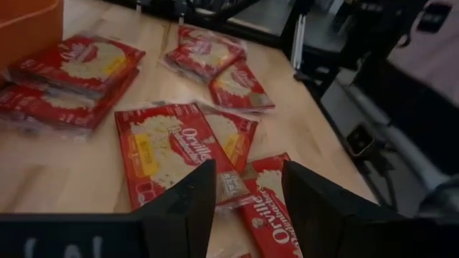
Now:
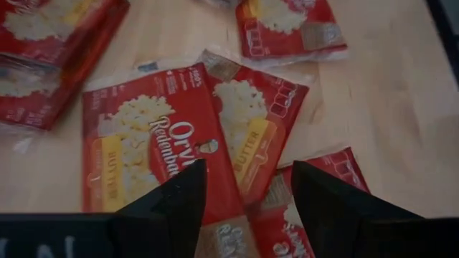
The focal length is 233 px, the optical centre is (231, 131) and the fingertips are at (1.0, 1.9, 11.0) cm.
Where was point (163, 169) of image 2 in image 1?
[182, 150]
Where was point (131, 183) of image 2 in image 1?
[161, 156]
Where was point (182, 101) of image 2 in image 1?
[187, 119]
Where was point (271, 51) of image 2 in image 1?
[233, 105]
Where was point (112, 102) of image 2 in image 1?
[138, 117]
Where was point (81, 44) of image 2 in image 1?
[114, 85]
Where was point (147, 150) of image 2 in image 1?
[168, 141]
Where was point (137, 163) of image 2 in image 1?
[163, 146]
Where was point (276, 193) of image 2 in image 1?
[250, 172]
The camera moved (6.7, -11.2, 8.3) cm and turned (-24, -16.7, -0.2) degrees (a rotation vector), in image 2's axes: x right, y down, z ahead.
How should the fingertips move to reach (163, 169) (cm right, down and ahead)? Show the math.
In image 1: (182, 150)
Lens distortion: small
Without the rotation = (182, 150) rotated by (24, 16.7, 0.2) degrees = (251, 49)
Disparity in y = 49 - 169 = -120 px
Pixels from centre = 49 - 131 = -82 px
Depth = (focal length * move down - pixels from centre * move ahead) / disparity = (233 * (-11.2) - (-82) * 8.3) / (-120) = (-2609.6 - (-680.6)) / (-120) = -1929 / (-120) = 16.1 cm
Right of the camera = (x - centre x) * depth / focal length = (163 - 231) * 16.1 / 233 = -4.7 cm
Down from the camera = (y - centre y) * depth / focal length = (169 - 131) * 16.1 / 233 = 2.6 cm
Offset = (right, down, depth) - fingertips = (-4.7, 2.6, 16.1) - (1.0, 1.9, 11.0) = (-5.7, 0.7, 5.1) cm
Would the fingertips close on that exact spot? no
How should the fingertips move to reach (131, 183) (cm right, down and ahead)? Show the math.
In image 1: (161, 156)
Lens distortion: small
Without the rotation = (161, 156) rotated by (24, 16.7, 0.2) degrees = (230, 56)
Disparity in y = 56 - 183 = -127 px
Pixels from centre = 56 - 131 = -75 px
Depth = (focal length * move down - pixels from centre * move ahead) / disparity = (233 * (-11.2) - (-75) * 8.3) / (-127) = (-2609.6 - (-622.5)) / (-127) = -1987.1 / (-127) = 15.6 cm
Right of the camera = (x - centre x) * depth / focal length = (131 - 231) * 15.6 / 233 = -6.7 cm
Down from the camera = (y - centre y) * depth / focal length = (183 - 131) * 15.6 / 233 = 3.5 cm
Offset = (right, down, depth) - fingertips = (-6.7, 3.5, 15.6) - (1.0, 1.9, 11.0) = (-7.7, 1.6, 4.6) cm
Would the fingertips close on that exact spot? no
